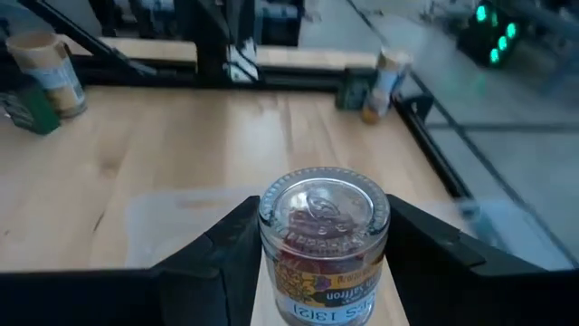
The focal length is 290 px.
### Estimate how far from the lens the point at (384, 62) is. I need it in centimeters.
51.4 centimeters

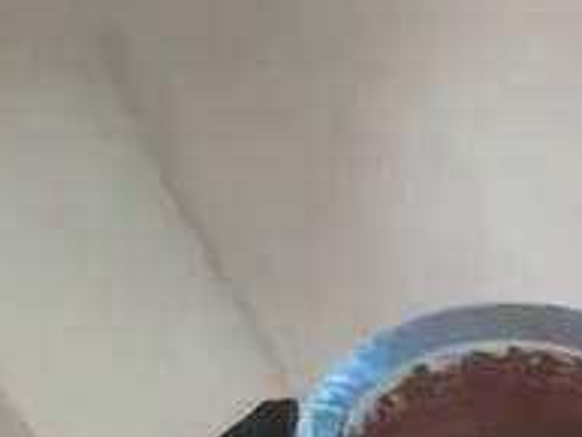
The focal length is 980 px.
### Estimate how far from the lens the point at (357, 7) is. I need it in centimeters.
16.5 centimeters

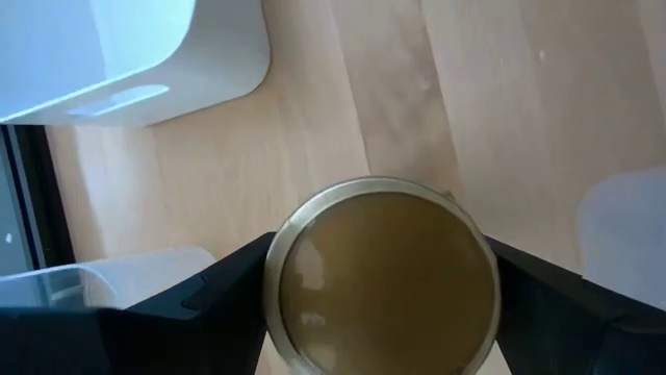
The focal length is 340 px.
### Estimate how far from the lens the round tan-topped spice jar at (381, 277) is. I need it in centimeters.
8.1 centimeters

